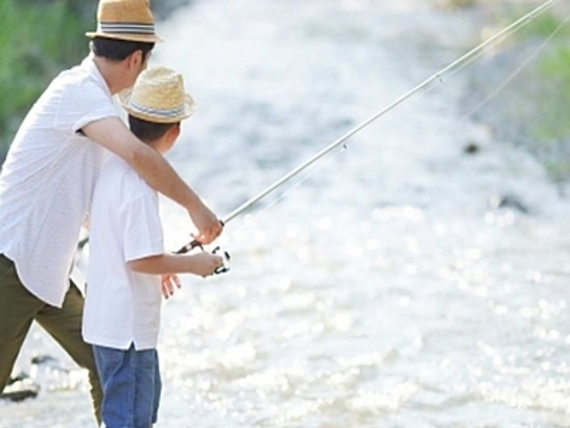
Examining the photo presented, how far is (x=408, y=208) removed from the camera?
1823 centimetres

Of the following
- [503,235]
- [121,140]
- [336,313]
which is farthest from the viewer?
[503,235]

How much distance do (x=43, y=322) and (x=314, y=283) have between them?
649 centimetres

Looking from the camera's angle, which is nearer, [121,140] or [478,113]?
[121,140]

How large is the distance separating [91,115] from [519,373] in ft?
14.4

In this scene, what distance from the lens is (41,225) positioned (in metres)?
7.75

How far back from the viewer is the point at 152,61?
29.9 m

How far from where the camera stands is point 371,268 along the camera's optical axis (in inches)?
602

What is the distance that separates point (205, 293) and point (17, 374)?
2.92m

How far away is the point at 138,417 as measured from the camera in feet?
24.8

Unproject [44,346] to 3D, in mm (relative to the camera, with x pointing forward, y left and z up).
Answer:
(12254, 1012, -557)

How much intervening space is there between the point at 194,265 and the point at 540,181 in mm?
12118

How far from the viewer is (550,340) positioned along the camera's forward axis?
491 inches

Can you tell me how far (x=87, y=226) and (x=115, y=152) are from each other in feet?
2.07

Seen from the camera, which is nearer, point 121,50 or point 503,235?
point 121,50

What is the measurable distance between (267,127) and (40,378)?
512 inches

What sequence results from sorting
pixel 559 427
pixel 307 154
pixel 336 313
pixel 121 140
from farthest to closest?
1. pixel 307 154
2. pixel 336 313
3. pixel 559 427
4. pixel 121 140

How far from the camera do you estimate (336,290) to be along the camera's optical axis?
566 inches

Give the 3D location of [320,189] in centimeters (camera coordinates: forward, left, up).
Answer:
(1945, -24, 16)

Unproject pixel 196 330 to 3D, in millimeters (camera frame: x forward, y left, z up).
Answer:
(12974, 393, -520)

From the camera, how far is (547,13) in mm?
29597

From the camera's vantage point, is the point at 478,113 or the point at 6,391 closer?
the point at 6,391

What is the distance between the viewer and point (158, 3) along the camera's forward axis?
43240 millimetres
